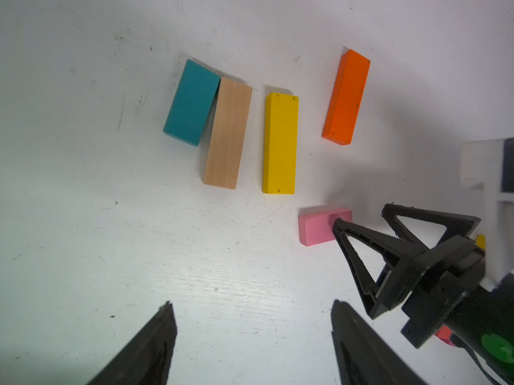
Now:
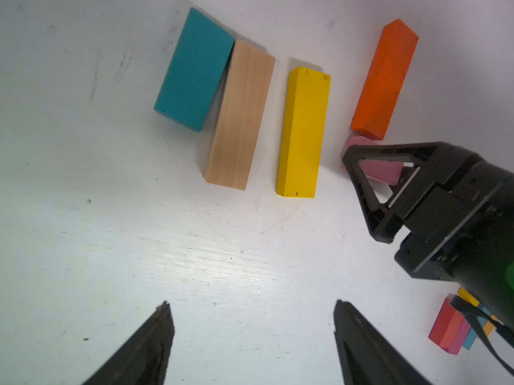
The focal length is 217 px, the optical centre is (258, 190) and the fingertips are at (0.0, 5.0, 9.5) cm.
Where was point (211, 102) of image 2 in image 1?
[205, 123]
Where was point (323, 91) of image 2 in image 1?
[293, 109]
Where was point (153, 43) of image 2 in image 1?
[161, 85]
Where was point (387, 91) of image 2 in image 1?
[349, 105]
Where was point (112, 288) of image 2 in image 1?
[133, 273]
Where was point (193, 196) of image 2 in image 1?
[194, 197]
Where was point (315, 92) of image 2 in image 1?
[287, 110]
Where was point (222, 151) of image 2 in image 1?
[215, 159]
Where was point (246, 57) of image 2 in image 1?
[229, 89]
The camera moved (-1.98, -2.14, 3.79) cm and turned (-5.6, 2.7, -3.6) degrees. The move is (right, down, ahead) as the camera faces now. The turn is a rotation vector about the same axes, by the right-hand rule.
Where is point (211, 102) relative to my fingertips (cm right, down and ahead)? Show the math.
In image 1: (205, 123)
Lens distortion: small
With the camera's turn undone = (205, 123) rotated by (5.6, -2.7, 3.6) degrees = (197, 94)
Parallax in x = 197 − 211 = -14 px
Pixels from centre = 197 − 258 = -61 px
Depth = (focal length × move right − pixels from centre × move ahead) / parallax = (217 × (-1.98) − (-61) × 3.79) / (-14) = (-429.66 − (-231.19)) / (-14) = -198.47 / (-14) = 14.2 cm
Right of the camera ≈ -3.0 cm
Down from the camera ≈ -5.4 cm
Offset = (right, down, depth) − fingertips = (-3.0, -5.4, 14.2) − (0.0, 5.0, 9.5) = (-3.0, -10.4, 4.7) cm
Between the fingers? no
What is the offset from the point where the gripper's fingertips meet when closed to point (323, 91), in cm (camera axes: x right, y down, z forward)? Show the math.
In image 1: (293, 109)
Lens distortion: small
With the camera's turn undone = (293, 109) rotated by (5.6, -2.7, 3.6) degrees = (290, 87)
Parallax in x = 290 − 323 = -33 px
Pixels from centre = 290 − 258 = 32 px
Depth = (focal length × move right − pixels from centre × move ahead) / parallax = (217 × (-1.98) − 32 × 3.79) / (-33) = (-429.66 − 121.28) / (-33) = -550.94 / (-33) = 16.7 cm
Right of the camera ≈ 5.0 cm
Down from the camera ≈ -7.2 cm
Offset = (right, down, depth) − fingertips = (5.0, -7.2, 16.7) − (0.0, 5.0, 9.5) = (5.0, -12.2, 7.2) cm
Between the fingers? no
